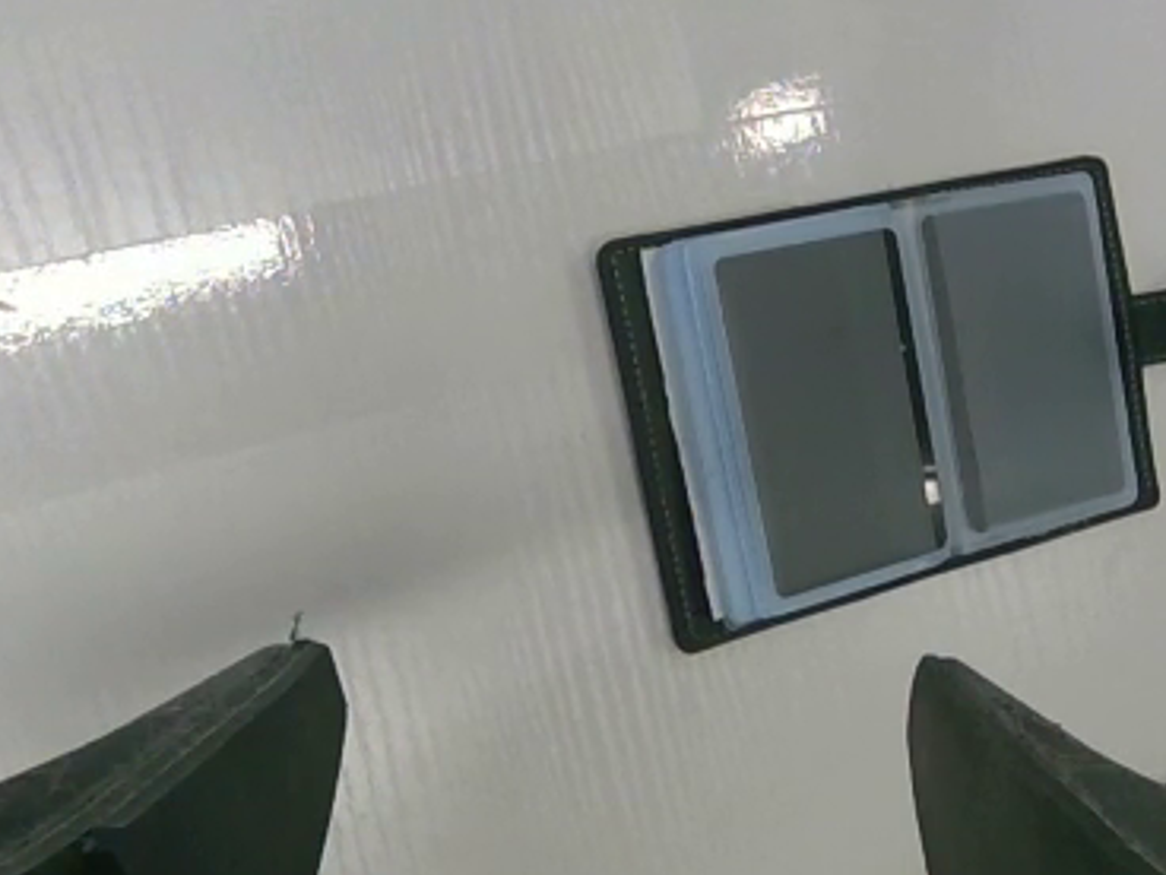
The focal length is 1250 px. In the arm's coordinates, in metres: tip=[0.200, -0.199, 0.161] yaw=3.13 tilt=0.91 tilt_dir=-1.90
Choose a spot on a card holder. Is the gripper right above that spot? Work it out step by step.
Card holder: pixel (882, 388)
Spot straight below the gripper: (405, 578)
Gap right in the image: about 0.119 m
Gap up in the image: about 0.046 m
Image right, in the arm's axes = (cos(yaw), sin(yaw)) = (cos(3.13), sin(3.13)) = (-1.000, 0.012)
Image up, in the arm's axes = (-sin(yaw), cos(yaw)) = (-0.012, -1.000)
Move = gap right * image right + gap up * image up = 0.119 * (-1.000, 0.012) + 0.046 * (-0.012, -1.000) = (-0.120, -0.045) m
New position = tip + move = (0.200, -0.199) + (-0.120, -0.045) = (0.080, -0.244) m
Length of the move = sqrt((-0.120)^2 + (-0.045)^2) = 0.128 m
Lined up (within 0.02 m)? 0.128 >= 0.02, so no
